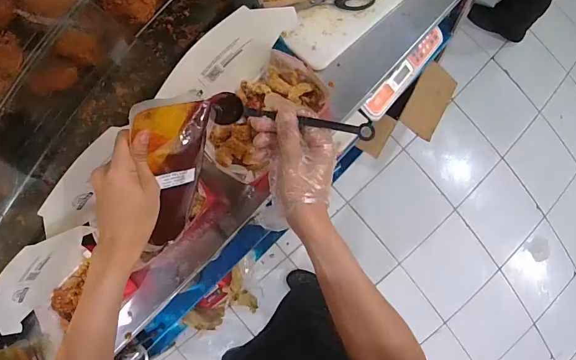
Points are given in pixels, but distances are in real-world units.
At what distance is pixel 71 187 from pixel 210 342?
1.239m

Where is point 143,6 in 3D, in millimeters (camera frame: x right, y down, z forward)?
(-167, -220, 411)

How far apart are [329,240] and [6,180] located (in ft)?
1.447

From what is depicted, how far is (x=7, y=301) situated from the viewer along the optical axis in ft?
1.563

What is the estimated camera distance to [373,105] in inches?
35.05

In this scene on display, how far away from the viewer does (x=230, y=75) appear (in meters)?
0.539

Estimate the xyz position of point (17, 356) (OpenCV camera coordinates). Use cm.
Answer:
(-52.4, 34.2, 54.7)

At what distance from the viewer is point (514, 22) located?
135.7 cm

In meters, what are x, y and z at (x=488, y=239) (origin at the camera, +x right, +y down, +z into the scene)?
(0.798, 0.205, 1.340)

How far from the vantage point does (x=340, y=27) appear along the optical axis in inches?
23.64

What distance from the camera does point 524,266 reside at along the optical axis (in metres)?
1.302

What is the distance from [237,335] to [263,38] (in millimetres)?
1283

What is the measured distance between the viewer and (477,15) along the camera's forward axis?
4.940 feet

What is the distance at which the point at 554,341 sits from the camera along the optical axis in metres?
1.230

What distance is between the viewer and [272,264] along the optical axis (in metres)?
1.402
